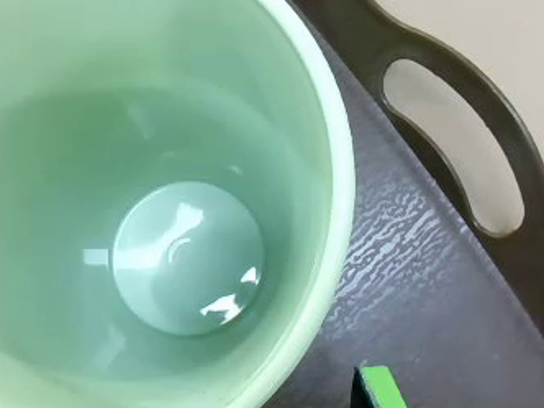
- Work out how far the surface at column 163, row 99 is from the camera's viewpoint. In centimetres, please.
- The depth of the surface at column 163, row 99 is 13.4 centimetres.
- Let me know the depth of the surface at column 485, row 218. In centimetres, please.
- From the viewpoint of this photo, the surface at column 485, row 218 is 24.9 centimetres away.
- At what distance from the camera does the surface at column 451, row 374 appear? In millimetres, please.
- In this image, the depth of the surface at column 451, row 374 is roughly 235 millimetres.
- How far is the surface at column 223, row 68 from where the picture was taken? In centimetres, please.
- The surface at column 223, row 68 is at a depth of 11.1 centimetres.
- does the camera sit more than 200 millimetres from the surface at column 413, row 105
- Yes
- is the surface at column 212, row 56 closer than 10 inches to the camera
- Yes
